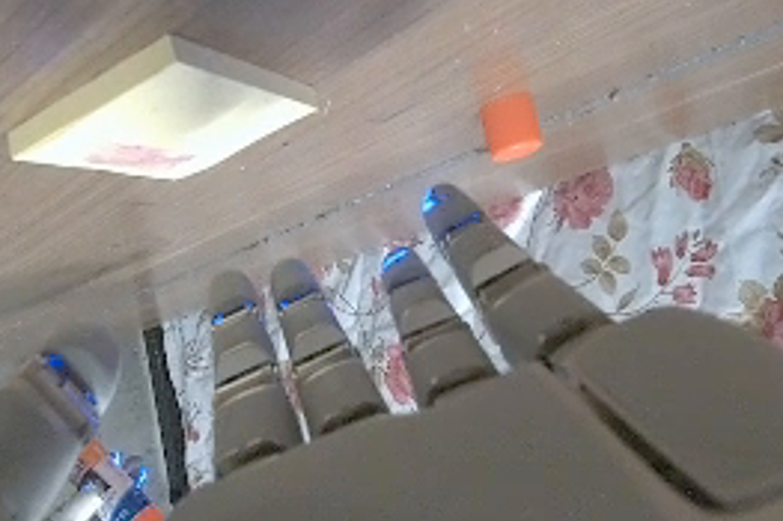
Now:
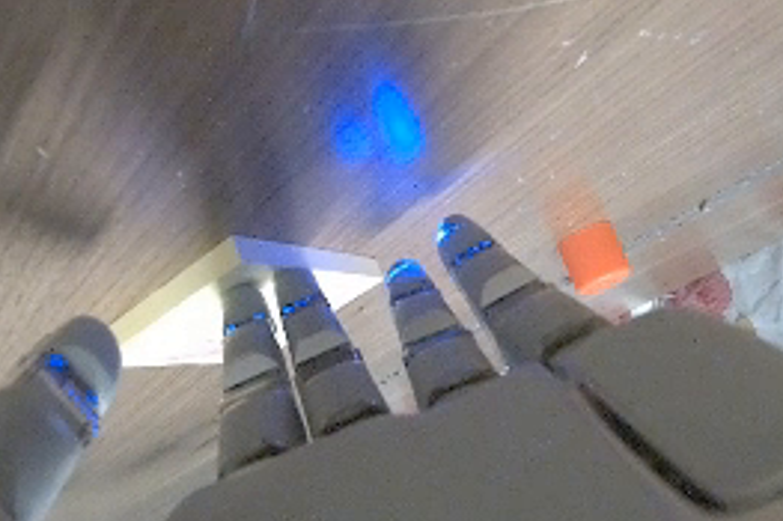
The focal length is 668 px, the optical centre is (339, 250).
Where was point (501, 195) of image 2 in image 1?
[445, 41]
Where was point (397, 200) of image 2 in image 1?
[350, 23]
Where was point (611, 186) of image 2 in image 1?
[544, 54]
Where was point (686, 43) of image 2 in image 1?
out of view
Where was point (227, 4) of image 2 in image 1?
out of view
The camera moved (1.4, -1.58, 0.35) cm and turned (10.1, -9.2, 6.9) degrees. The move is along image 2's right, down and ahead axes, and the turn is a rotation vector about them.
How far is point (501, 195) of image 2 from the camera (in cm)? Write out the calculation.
In image 1: (445, 41)
Lens distortion: small, but non-square pixels can throw off triangulation
Depth ~ 24.1 cm
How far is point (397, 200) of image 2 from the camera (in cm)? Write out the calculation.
In image 1: (350, 23)
Lens distortion: small, but non-square pixels can throw off triangulation
Depth ~ 21.4 cm
